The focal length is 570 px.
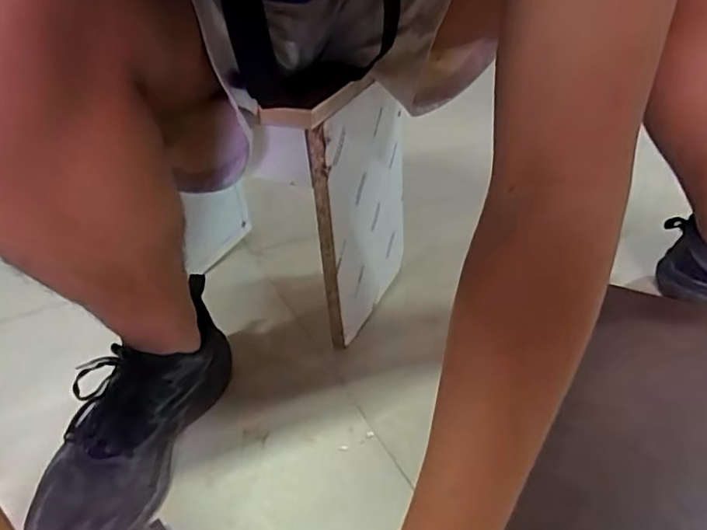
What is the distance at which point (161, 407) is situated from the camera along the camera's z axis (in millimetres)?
541

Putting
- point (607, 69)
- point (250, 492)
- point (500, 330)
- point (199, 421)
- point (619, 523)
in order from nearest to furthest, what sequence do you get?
point (607, 69), point (500, 330), point (619, 523), point (250, 492), point (199, 421)

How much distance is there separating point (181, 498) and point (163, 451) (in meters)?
0.048

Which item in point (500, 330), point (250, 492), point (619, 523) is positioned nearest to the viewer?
point (500, 330)

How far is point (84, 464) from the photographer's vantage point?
513 millimetres

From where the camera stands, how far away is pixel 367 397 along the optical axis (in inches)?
25.60

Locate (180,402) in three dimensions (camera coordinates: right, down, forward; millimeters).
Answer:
(-172, 137, 569)

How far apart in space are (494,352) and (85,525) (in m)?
0.381

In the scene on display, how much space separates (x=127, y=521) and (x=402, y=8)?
1.750 ft

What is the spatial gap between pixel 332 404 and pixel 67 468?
27.3 cm

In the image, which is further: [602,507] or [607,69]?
[602,507]

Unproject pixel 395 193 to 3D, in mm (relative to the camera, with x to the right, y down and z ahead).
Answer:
(57, -95, 766)

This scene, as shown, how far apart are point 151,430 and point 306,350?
0.260 m

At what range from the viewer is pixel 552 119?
30.6 cm

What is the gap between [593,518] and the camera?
50.3cm

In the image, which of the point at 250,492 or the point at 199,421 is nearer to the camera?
the point at 250,492

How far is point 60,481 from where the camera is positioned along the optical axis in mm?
507

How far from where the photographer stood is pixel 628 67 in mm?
298

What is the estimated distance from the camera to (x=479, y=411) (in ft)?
1.084

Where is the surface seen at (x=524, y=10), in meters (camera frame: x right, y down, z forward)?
(0.091, -0.136, 0.305)

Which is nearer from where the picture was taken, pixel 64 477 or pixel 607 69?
pixel 607 69

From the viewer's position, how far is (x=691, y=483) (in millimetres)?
522

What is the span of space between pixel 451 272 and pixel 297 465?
1058mm
